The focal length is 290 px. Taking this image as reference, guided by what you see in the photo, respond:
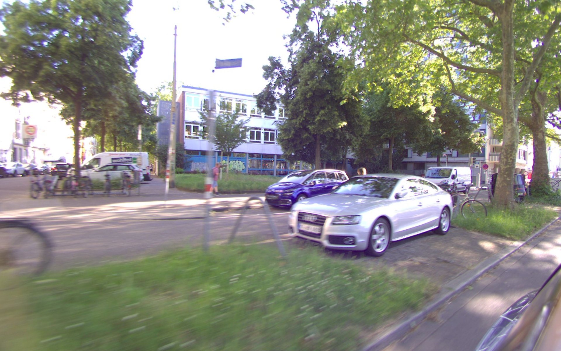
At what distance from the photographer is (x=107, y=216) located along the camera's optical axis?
833 centimetres

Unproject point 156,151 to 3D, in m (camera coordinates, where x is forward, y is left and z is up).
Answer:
(35.99, 14.88, 2.48)

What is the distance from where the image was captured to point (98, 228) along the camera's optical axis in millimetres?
6827

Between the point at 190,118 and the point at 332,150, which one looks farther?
the point at 190,118

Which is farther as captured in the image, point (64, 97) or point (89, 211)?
point (64, 97)

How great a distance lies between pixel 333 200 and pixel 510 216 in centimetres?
716

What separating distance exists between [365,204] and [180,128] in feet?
124

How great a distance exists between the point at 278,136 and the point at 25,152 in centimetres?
4491

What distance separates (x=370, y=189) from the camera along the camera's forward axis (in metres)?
6.20

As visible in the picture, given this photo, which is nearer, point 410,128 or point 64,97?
point 64,97

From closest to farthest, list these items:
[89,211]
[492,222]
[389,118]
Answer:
[492,222] < [89,211] < [389,118]

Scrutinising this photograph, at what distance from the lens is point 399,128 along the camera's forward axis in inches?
1161

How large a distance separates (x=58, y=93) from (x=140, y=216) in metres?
12.5

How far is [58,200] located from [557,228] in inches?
665

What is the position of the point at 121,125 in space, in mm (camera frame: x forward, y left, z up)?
(26433, 14165, 4102)

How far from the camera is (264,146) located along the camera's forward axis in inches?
1720

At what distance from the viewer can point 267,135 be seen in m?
48.0

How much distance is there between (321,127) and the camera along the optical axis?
20219 mm

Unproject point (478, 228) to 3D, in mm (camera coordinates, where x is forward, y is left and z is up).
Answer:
(7446, -5188, -1377)

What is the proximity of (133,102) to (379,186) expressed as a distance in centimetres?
1613

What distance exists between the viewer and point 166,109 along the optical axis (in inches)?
1576

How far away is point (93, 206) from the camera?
1017 centimetres

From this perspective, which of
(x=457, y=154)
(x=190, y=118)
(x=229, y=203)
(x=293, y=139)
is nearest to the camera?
(x=229, y=203)
